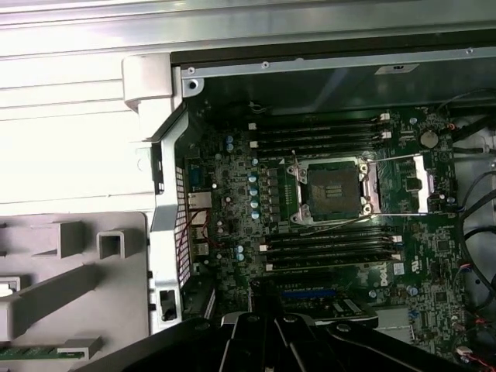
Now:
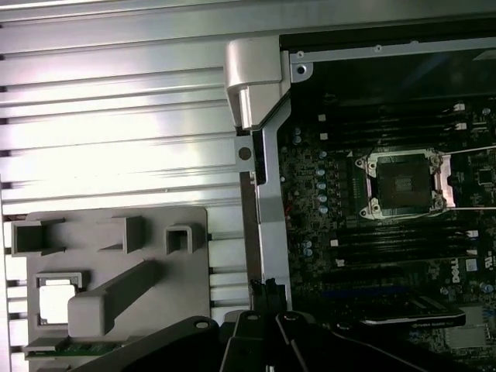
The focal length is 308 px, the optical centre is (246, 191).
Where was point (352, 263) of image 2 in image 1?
[280, 268]
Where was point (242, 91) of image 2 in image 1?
[139, 105]
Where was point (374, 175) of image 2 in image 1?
[305, 182]
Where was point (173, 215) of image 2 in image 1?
[113, 220]
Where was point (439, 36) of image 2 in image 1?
[323, 53]
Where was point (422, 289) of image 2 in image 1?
[351, 292]
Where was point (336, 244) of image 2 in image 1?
[265, 249]
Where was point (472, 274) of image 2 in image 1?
[399, 278]
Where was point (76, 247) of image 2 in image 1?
[17, 252]
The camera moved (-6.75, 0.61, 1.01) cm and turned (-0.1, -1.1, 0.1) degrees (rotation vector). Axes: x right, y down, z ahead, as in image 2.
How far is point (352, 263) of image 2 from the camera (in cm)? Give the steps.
Match in image 1: (280, 268)
Lens distortion: small
With the camera's turn undone = (280, 268) rotated by (0.1, 1.1, -0.1) degrees = (286, 268)
Shift in x = 286 - 352 = -66 px
Pixels from centre = 286 - 246 = 40 px
Depth = (focal length * move right - pixels from centre * move ahead) / shift = (308 * (-6.75) - 40 * 1.01) / (-66) = (-2079 - 40.4) / (-66) = -2119.4 / (-66) = 32.1 cm
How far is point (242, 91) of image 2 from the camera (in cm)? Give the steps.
Match in image 1: (139, 105)
Lens distortion: small
With the camera's turn undone = (139, 105) rotated by (0.1, 1.1, -0.1) degrees = (145, 105)
Shift in x = 145 - 242 = -97 px
Pixels from centre = 145 - 246 = -101 px
Depth = (focal length * move right - pixels from centre * move ahead) / shift = (308 * (-6.75) - (-101) * 1.01) / (-97) = (-2079 - (-102.01)) / (-97) = -1976.99 / (-97) = 20.4 cm
